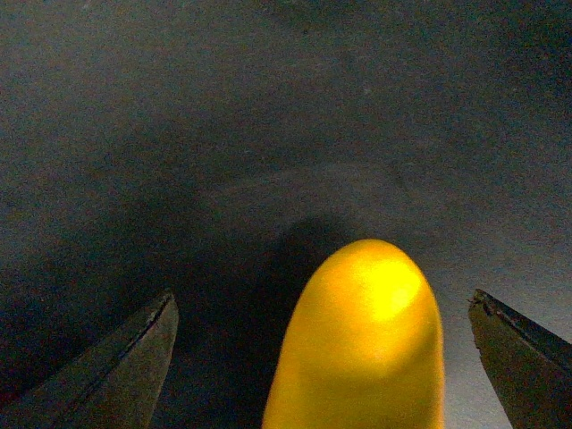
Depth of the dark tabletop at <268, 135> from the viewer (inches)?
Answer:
Approximately 6.9 inches
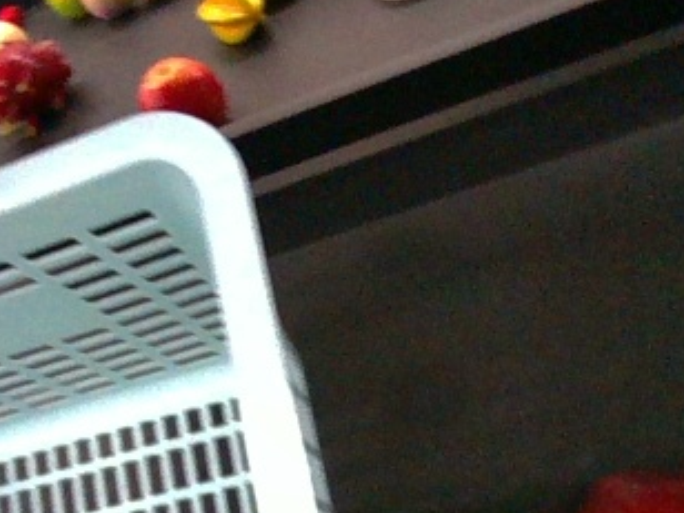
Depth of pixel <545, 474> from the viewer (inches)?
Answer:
Approximately 22.2 inches
